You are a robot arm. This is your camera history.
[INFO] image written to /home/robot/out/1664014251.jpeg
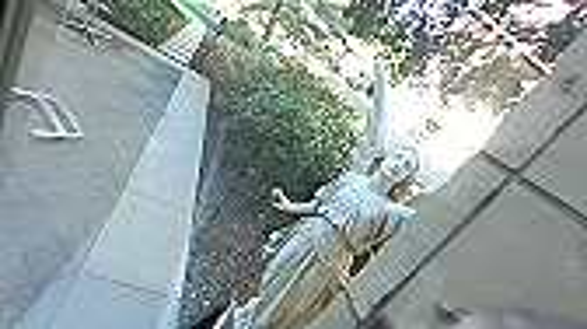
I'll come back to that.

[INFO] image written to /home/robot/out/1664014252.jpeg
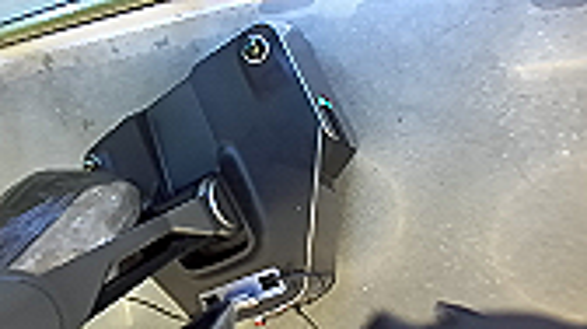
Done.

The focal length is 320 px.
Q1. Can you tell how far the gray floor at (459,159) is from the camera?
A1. 2.5 feet.

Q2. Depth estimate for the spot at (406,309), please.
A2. 2.8 feet.

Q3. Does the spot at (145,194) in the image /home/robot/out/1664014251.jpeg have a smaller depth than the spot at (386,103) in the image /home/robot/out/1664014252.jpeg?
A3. No.

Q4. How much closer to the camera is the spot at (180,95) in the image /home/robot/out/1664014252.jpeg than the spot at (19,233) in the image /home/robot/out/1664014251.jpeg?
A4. 1.7 feet.

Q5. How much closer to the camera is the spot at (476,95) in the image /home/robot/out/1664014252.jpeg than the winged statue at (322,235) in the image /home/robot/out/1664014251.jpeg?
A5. 1.0 feet.

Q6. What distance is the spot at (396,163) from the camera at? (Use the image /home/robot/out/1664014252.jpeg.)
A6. 2.6 feet.

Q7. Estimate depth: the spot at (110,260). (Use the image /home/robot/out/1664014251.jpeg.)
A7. 4.6 feet.

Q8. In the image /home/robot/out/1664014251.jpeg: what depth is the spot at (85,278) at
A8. 4.2 feet.

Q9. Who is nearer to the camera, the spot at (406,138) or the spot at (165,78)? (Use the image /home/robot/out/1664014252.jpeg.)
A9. The spot at (406,138).

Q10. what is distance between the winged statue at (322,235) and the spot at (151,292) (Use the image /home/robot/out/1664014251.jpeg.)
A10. 2.9 feet.

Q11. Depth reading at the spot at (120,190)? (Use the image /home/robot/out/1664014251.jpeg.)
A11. 5.8 feet.

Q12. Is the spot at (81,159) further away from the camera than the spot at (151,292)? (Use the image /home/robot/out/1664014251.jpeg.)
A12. Yes.

